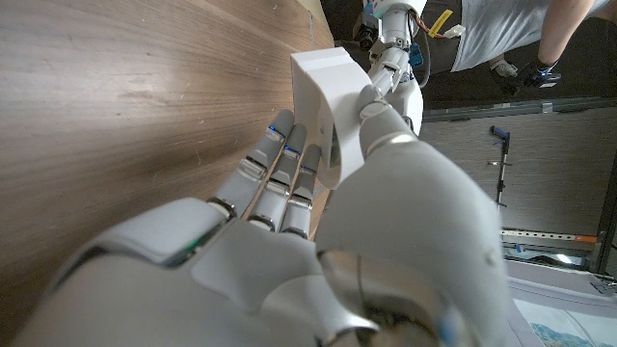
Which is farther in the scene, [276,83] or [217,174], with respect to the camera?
[276,83]

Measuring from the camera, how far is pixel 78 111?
6.91 inches

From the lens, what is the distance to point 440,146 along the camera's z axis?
70.20 inches

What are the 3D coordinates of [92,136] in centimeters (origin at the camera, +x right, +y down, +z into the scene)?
(-18.8, -3.5, 18.3)

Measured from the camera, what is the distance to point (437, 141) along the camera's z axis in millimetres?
1782

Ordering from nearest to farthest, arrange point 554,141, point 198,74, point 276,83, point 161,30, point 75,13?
1. point 75,13
2. point 161,30
3. point 198,74
4. point 276,83
5. point 554,141

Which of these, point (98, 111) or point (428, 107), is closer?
point (98, 111)

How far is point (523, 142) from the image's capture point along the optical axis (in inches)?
61.87

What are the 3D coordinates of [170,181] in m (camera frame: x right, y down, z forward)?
(-0.162, 0.001, 0.244)

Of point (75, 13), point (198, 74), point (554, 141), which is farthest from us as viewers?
point (554, 141)

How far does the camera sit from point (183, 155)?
0.258m

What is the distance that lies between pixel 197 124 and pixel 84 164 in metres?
0.118

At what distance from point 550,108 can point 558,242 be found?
37.73 inches

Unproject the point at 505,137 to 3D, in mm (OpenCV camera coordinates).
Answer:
(1438, -300, 1593)

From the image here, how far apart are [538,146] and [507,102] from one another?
0.375m

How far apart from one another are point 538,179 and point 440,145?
0.709 meters

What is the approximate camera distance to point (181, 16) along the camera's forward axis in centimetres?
25.4

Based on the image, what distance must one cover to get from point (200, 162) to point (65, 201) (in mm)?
126

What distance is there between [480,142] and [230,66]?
196.7 cm

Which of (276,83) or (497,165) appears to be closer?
(276,83)

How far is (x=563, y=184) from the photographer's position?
1.557m

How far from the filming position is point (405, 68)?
0.813 feet

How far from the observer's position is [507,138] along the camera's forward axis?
5.234 feet
